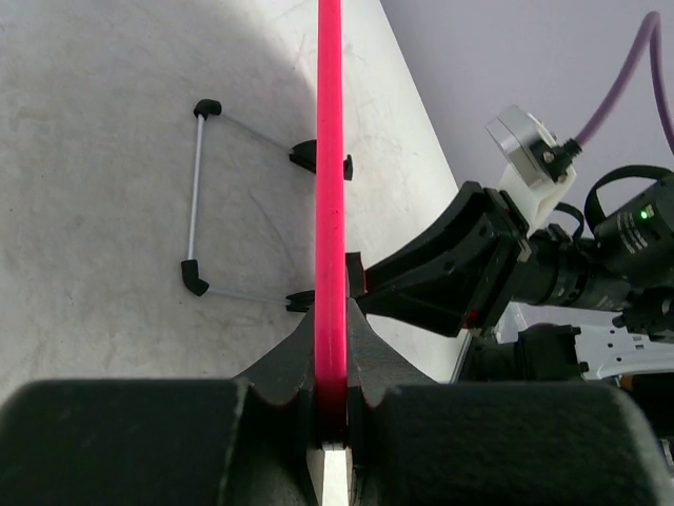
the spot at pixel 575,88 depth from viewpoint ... 67.3 cm
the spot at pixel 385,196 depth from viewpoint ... 54.1 cm
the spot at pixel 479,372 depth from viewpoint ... 59.9 cm
